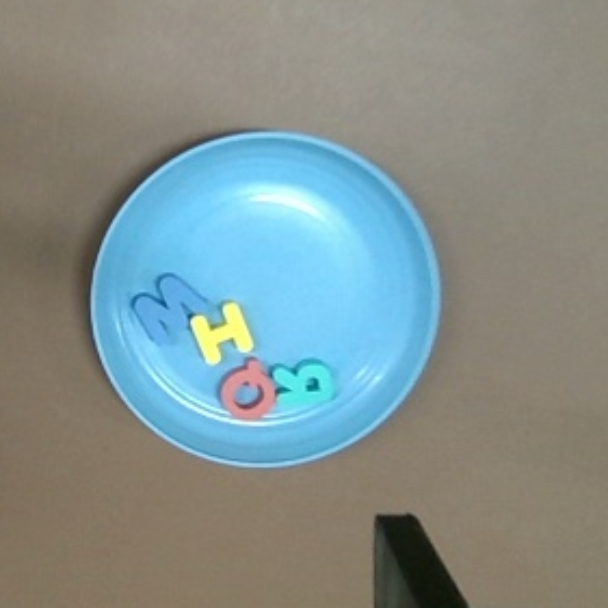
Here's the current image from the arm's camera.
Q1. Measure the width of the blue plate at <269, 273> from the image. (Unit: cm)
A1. 19.5 cm

